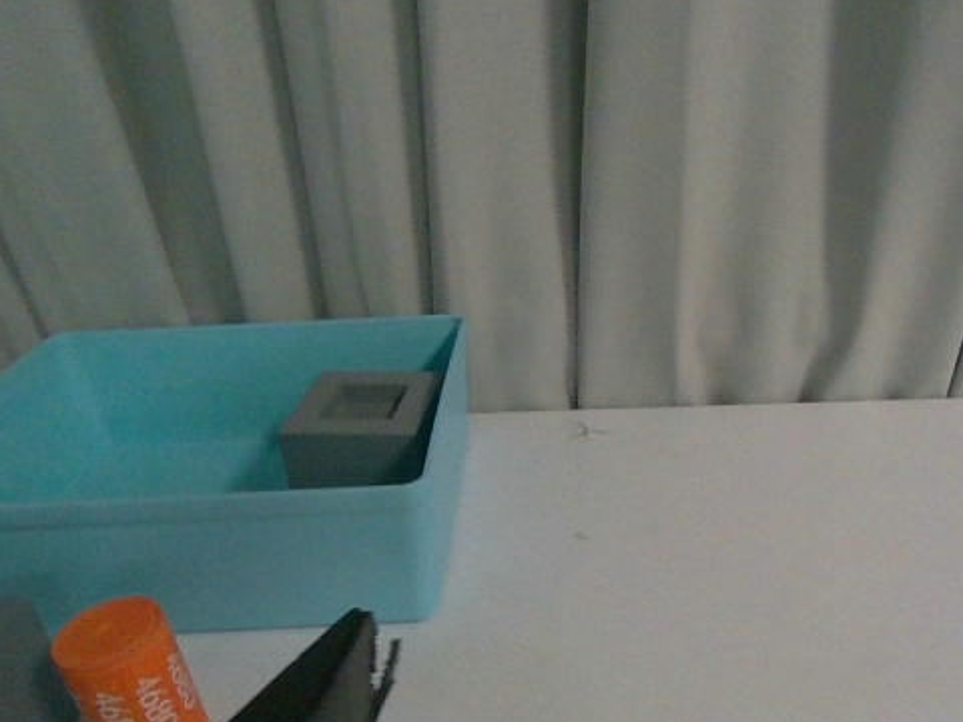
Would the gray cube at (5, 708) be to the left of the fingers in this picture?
Yes.
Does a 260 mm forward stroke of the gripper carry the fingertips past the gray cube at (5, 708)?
Yes.
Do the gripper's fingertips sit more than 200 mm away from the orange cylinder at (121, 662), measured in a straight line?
Yes.
